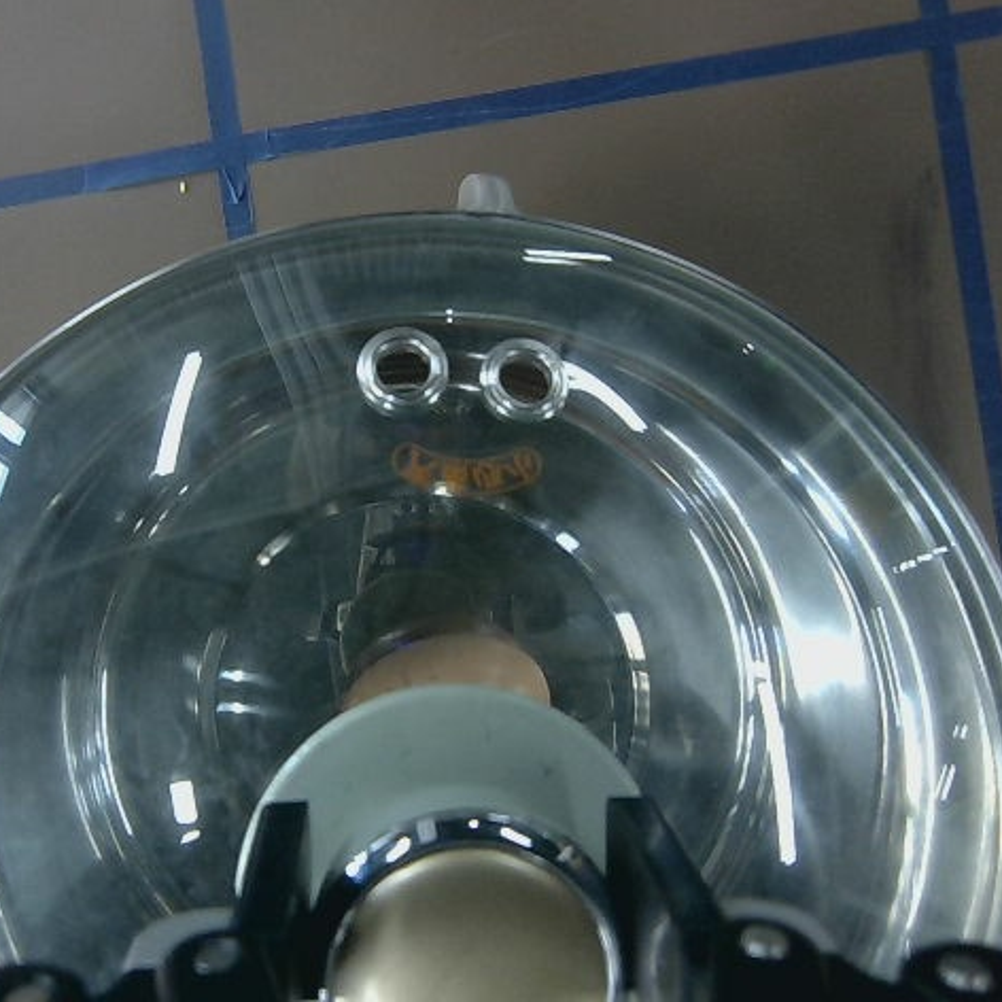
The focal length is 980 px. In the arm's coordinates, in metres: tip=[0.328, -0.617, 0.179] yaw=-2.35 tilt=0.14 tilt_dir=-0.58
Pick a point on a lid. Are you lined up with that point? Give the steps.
Lid: pixel (381, 402)
Where the gripper would land: (457, 854)
Error right in the image: about -0.013 m
Error up in the image: about 0.084 m
Image right, in the arm's axes = (cos(yaw), sin(yaw)) = (cos(-2.35), sin(-2.35)) = (-0.703, -0.711)
Image up, in the arm's axes = (-sin(yaw), cos(yaw)) = (0.711, -0.703)
Move = error right * image right + error up * image up = -0.013 * (-0.703, -0.711) + 0.084 * (0.711, -0.703) = (0.069, -0.050) m
Target = tip + move = (0.328, -0.617) + (0.069, -0.050) = (0.397, -0.667) m
Length of the move = sqrt(0.069^2 + (-0.050)^2) = 0.085 m
Lined up (within 0.02 m)? 0.085 >= 0.02, so no
